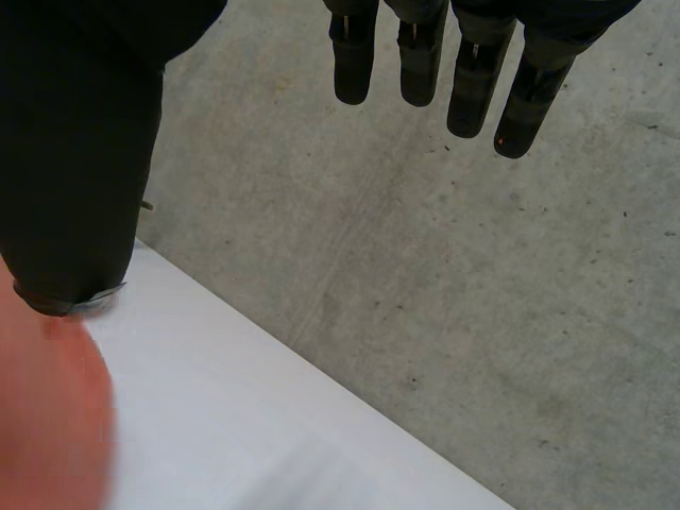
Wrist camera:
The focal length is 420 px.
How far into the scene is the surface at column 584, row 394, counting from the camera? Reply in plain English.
From the viewpoint of this photo, the surface at column 584, row 394 is 585 mm away.
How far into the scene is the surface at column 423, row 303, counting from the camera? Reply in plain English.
From the viewpoint of this photo, the surface at column 423, row 303 is 668 mm away.
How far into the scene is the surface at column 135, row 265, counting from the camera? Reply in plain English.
From the viewpoint of this photo, the surface at column 135, row 265 is 749 mm away.
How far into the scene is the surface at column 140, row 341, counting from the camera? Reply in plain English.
From the viewpoint of this photo, the surface at column 140, row 341 is 529 mm away.
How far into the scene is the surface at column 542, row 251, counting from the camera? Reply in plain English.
From the viewpoint of this photo, the surface at column 542, row 251 is 608 mm away.
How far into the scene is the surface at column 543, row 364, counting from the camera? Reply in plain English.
From the viewpoint of this photo, the surface at column 543, row 364 is 604 mm away.
